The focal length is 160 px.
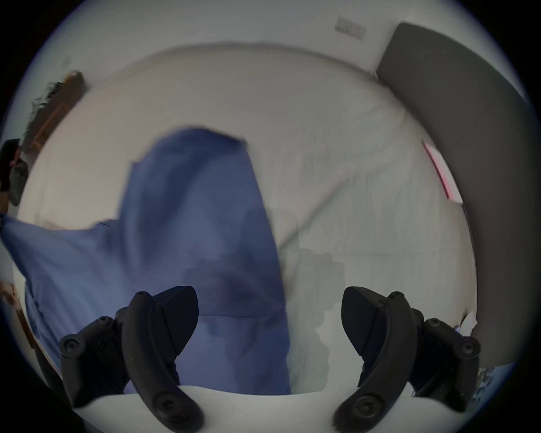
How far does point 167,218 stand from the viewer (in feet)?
0.444

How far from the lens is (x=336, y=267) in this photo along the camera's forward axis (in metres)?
0.138

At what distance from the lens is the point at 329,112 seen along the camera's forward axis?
0.226 metres

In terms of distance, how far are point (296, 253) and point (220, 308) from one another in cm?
8.1

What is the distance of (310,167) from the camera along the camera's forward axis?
0.174 metres

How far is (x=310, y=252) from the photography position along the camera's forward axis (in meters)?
0.140

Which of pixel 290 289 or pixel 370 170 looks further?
pixel 370 170

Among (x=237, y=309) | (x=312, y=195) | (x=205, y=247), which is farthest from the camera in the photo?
(x=312, y=195)

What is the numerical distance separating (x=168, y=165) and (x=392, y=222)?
0.912 ft

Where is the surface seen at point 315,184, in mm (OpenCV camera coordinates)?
(48, -35, 167)

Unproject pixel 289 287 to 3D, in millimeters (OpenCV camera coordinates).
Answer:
(16, 61, 128)

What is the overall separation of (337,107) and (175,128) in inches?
11.02

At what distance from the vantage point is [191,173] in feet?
0.500

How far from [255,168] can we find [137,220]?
138mm

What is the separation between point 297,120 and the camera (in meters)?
0.204

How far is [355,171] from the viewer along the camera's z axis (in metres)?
0.184

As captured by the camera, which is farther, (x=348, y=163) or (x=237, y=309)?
(x=348, y=163)

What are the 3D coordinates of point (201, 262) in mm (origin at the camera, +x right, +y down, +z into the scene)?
(-79, 52, 166)

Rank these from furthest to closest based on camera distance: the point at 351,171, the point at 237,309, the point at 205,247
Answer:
1. the point at 351,171
2. the point at 205,247
3. the point at 237,309

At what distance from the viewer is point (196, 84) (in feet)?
0.732

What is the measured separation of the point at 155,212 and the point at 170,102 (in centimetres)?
21.4

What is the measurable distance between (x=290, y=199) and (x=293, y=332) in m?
0.125
